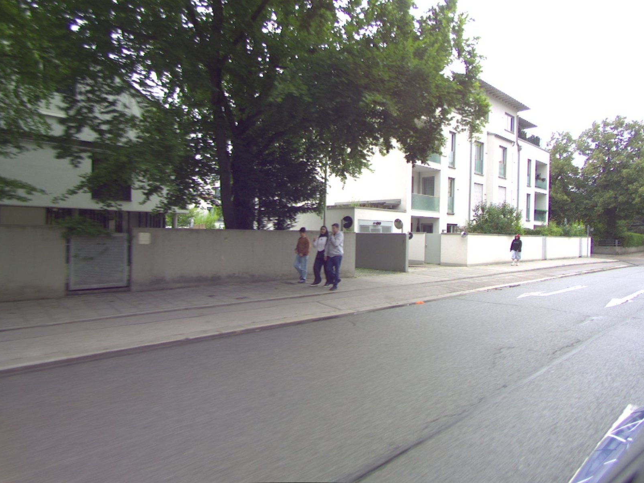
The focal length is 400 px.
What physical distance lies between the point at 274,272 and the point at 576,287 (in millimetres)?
9791

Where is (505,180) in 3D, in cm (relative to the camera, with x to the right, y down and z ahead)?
(1355, -434, 3038)

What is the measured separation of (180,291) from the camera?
930 cm

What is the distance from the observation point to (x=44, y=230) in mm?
7861

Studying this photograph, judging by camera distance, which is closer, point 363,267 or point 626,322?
point 626,322

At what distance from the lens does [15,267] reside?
756cm

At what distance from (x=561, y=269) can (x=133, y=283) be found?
66.8ft

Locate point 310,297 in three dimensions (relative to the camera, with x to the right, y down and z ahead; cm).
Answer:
(-30, 129, 966)

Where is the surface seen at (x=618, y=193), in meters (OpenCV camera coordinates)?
(29.44, -4.59, 41.53)

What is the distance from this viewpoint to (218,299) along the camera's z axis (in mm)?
8530

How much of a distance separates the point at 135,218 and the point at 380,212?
42.9 feet

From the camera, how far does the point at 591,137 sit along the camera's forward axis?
4609cm

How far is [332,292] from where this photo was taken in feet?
34.4

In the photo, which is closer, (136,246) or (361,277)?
(136,246)

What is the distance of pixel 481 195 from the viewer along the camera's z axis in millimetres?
29015

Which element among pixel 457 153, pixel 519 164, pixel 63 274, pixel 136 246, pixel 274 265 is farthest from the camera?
pixel 519 164

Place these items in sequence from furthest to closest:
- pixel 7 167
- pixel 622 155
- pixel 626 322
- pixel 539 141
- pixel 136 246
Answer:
pixel 622 155 > pixel 539 141 > pixel 7 167 > pixel 136 246 > pixel 626 322

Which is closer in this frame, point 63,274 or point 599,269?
point 63,274

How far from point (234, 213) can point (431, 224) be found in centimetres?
1989

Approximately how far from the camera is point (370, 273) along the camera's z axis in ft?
51.1

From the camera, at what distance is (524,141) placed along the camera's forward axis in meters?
34.0

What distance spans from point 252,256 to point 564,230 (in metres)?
28.4

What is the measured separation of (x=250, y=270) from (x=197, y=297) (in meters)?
2.77
